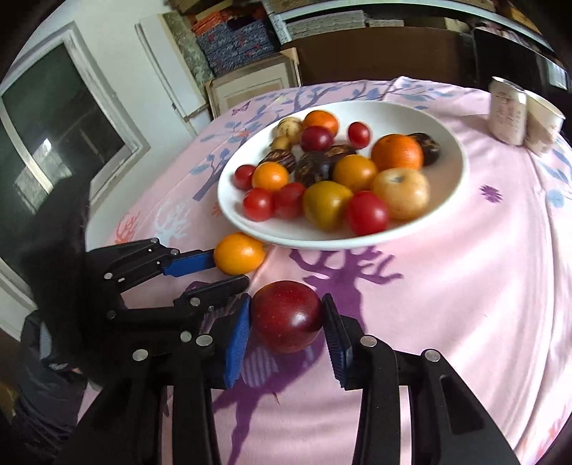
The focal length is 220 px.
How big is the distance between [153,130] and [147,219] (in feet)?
3.500

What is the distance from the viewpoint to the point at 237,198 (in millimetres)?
206

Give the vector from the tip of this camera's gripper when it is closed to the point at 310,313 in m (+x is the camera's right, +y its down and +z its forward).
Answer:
(0.010, -0.002, -0.025)

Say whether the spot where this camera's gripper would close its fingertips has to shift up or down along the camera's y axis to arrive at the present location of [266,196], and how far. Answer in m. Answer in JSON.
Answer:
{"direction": "up", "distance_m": 0.075}

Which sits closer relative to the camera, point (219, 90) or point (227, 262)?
point (227, 262)

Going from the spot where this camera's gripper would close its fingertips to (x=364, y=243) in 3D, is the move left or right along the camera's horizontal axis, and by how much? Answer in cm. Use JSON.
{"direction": "right", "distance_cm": 4.3}

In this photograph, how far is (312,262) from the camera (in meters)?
0.166

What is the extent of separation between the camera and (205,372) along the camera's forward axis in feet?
0.203

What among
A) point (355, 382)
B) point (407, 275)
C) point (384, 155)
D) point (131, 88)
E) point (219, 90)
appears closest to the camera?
point (355, 382)

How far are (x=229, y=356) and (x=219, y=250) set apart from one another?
0.346 ft

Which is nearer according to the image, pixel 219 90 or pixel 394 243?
pixel 394 243

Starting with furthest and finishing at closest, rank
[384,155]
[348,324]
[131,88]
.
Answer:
[131,88]
[384,155]
[348,324]

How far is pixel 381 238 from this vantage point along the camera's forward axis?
4.59 inches

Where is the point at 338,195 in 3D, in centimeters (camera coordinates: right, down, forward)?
(3.4, -3.3, 14.4)

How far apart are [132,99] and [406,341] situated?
56.39 inches

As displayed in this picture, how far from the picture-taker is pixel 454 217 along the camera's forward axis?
0.143 m

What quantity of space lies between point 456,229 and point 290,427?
7.29 inches

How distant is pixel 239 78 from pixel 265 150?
1092 millimetres

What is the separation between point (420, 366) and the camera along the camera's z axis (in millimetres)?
60

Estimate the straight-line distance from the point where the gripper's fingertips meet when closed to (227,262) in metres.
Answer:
0.061

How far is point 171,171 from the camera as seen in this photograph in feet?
1.246

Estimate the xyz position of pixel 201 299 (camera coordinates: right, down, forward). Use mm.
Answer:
(-59, 38, 140)

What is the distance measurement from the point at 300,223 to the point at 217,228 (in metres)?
0.102

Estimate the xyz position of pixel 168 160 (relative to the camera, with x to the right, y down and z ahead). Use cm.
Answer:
(-71.5, -50.0, 111.9)

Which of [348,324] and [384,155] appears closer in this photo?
[348,324]

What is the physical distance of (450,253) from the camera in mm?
129

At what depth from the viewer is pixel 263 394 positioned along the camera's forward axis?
4.69 inches
